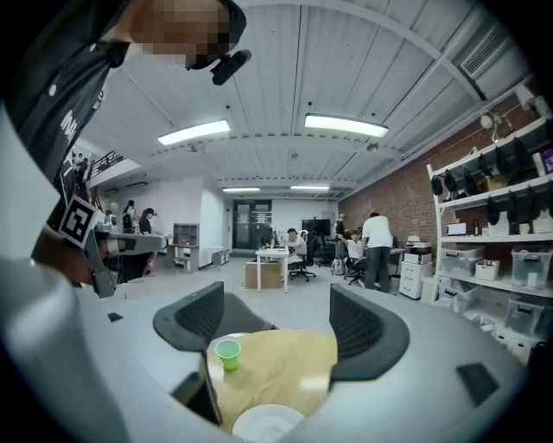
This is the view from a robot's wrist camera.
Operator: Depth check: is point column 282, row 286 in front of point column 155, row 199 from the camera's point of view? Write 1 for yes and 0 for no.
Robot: 1
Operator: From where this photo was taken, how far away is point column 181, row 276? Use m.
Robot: 2.65 metres
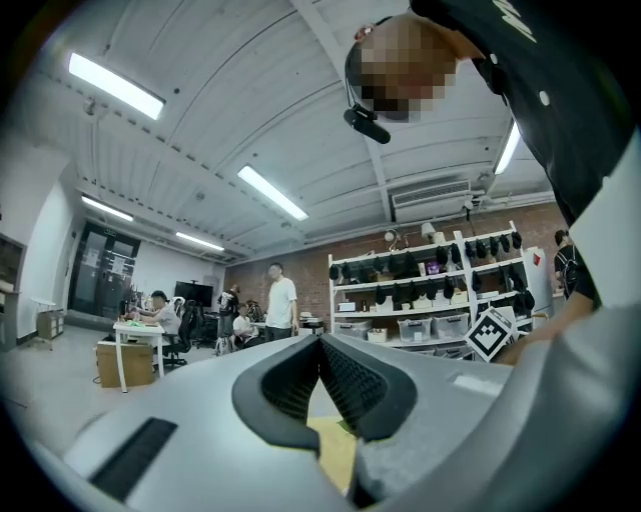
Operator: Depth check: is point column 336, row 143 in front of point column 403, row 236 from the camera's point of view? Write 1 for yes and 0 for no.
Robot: 1
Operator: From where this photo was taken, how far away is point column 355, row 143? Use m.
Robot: 1.54 metres
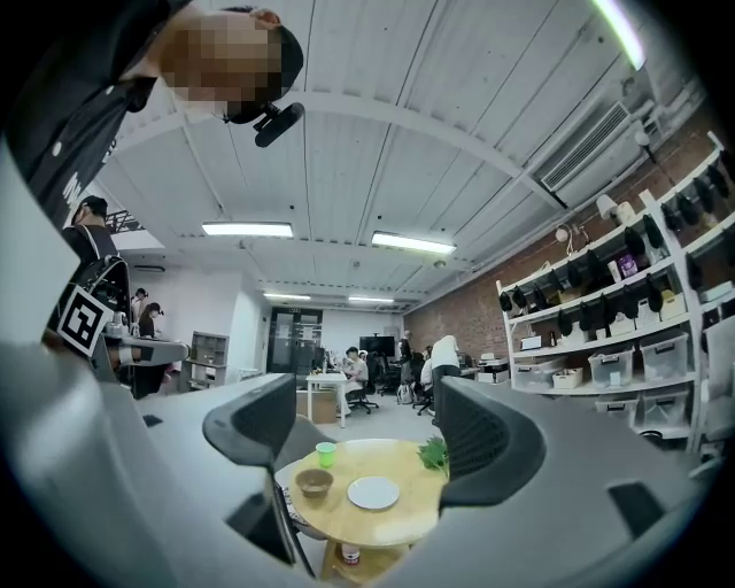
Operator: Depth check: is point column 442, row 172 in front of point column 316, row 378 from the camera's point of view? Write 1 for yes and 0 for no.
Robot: 1
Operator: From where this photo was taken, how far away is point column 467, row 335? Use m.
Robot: 3.37 metres
